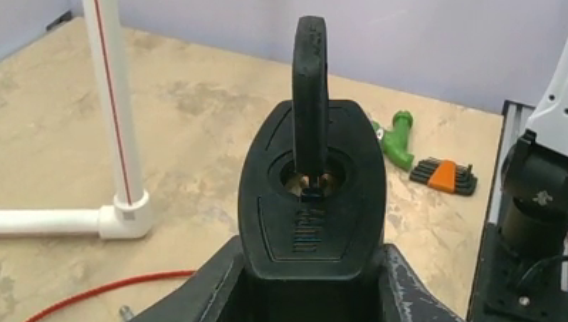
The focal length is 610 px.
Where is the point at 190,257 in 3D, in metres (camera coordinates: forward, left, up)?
(0.619, 0.091, -0.095)

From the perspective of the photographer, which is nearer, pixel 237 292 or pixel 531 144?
pixel 237 292

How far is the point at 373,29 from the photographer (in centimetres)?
87.6

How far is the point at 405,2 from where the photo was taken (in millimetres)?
835

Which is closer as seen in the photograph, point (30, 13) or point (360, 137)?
point (360, 137)

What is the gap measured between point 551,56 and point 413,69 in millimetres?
195

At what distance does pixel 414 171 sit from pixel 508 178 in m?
0.186

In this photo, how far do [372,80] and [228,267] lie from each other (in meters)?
0.829

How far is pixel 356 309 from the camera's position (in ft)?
0.371

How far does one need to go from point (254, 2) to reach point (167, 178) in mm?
349

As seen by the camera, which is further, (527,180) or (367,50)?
(367,50)

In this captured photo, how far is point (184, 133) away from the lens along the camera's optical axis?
78.7cm

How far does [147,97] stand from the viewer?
0.851 metres

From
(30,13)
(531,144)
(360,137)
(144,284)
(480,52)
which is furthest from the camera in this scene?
(30,13)

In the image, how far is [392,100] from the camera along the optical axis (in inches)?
34.55

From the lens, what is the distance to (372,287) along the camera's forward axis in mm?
113

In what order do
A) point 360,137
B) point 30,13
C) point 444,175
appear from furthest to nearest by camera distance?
1. point 30,13
2. point 444,175
3. point 360,137

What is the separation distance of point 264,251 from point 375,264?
21 millimetres

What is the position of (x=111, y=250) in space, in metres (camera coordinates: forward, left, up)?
(0.624, 0.168, -0.087)

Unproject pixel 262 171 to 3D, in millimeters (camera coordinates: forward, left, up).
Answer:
(127, 4, -2)

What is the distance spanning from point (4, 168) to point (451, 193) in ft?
1.676

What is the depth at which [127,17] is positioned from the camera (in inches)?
41.03

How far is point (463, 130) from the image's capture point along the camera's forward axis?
0.815 meters
